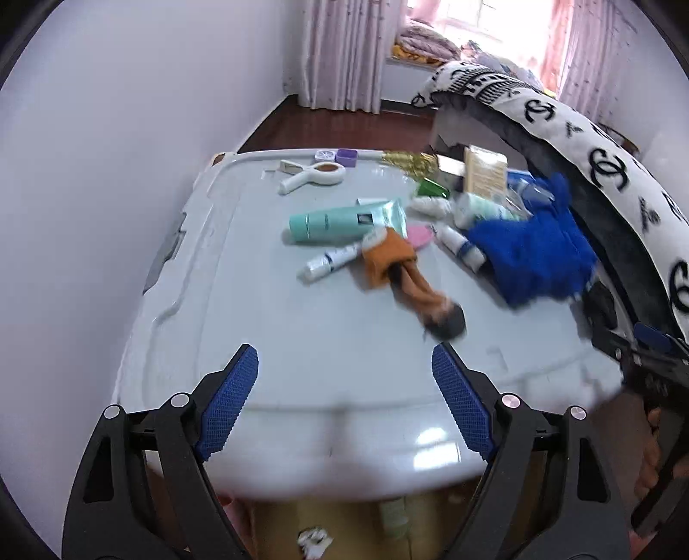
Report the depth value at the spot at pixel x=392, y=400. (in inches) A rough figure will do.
around 7 inches
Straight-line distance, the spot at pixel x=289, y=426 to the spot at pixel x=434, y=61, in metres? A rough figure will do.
around 2.16 metres
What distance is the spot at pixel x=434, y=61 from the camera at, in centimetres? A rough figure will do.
around 134 centimetres
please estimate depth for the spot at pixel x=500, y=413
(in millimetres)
around 64 millimetres
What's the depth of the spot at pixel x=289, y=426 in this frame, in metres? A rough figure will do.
around 0.16 metres
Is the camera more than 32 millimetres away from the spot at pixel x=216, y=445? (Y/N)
Y
